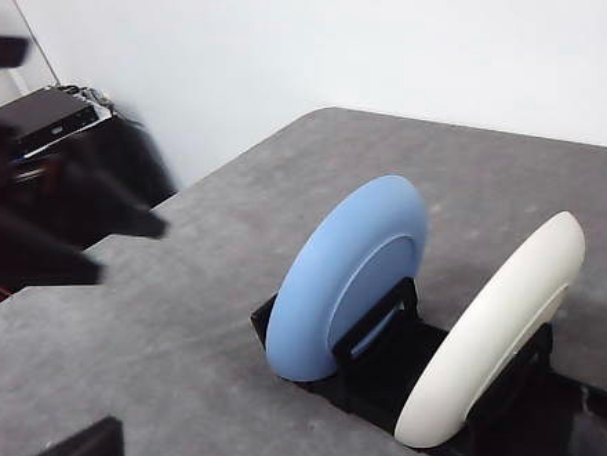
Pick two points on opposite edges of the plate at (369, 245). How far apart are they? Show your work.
True span ≈ 18.8 cm
Edges: (270, 364), (417, 191)
Apparent span = √((417 - 270)² + (364 - 191)²) = 227 px
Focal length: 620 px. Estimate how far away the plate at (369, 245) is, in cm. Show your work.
Distance from the camera = focal length × true span / apparent span = 620 × 18.8 / 227 = 51.3 cm
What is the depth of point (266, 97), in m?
1.263
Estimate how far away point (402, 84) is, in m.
0.983
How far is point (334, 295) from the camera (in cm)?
47.2
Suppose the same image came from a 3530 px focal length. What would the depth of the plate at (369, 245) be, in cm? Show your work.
Distance from the camera = focal length × true span / apparent span = 3530 × 18.8 / 227 = 292.4 cm
